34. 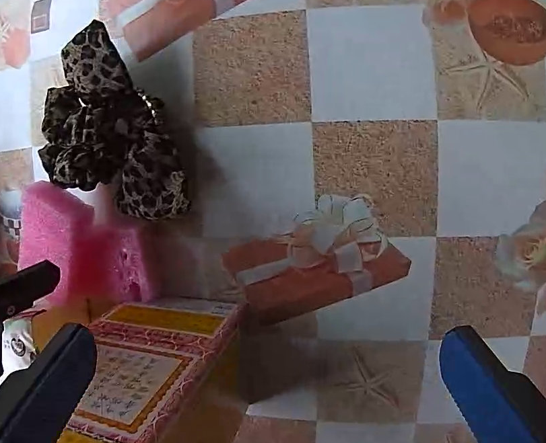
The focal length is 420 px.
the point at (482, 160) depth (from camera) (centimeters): 19
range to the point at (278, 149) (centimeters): 22
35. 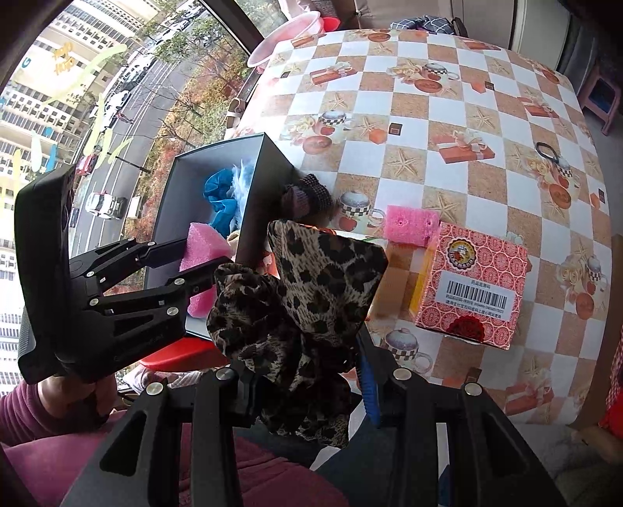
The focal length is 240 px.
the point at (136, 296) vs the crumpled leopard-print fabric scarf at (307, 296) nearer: crumpled leopard-print fabric scarf at (307, 296)
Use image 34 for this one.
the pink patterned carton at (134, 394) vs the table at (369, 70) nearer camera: pink patterned carton
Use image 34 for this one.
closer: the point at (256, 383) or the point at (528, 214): point at (528, 214)
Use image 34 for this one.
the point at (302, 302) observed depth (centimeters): 23
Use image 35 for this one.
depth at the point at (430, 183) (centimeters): 29
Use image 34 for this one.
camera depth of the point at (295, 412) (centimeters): 25
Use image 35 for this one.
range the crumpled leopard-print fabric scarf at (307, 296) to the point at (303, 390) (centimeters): 4
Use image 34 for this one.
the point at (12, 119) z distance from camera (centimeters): 25
